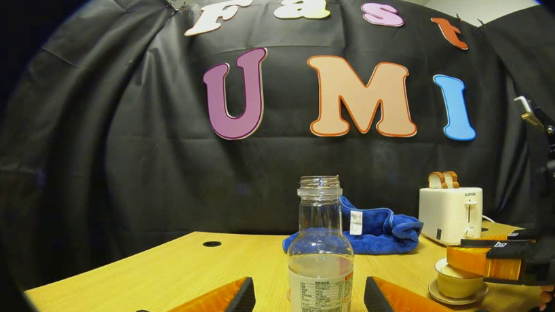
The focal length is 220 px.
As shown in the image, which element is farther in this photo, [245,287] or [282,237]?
[282,237]

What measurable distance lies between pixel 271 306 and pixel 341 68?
710 millimetres

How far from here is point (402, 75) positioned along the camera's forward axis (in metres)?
0.596

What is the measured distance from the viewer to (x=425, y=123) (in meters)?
0.570

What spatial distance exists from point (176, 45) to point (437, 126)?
107.6 cm

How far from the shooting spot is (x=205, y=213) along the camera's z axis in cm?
64.9

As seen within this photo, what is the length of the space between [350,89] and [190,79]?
0.558m

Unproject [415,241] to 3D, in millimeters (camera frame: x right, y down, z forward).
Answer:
(279, 192, 343)

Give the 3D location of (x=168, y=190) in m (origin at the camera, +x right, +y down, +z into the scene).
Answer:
(-0.377, 0.119, 0.671)

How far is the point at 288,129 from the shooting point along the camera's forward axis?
630 mm

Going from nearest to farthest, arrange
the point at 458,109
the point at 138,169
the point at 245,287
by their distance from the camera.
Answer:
the point at 245,287 < the point at 458,109 < the point at 138,169

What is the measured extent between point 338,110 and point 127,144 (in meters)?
0.768

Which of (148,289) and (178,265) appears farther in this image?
(178,265)

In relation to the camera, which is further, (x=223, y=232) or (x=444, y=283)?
(x=223, y=232)

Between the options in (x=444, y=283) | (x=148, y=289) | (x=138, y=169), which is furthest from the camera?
(x=138, y=169)

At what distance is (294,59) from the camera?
0.658m

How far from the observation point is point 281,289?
26.3 centimetres

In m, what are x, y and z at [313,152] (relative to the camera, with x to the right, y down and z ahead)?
(0.101, -0.011, 0.614)

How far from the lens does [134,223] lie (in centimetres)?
65.5

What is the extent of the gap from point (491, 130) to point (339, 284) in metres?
0.873

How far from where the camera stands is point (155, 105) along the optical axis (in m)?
0.717

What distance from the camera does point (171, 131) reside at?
0.700 m

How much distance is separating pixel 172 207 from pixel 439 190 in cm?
79.8
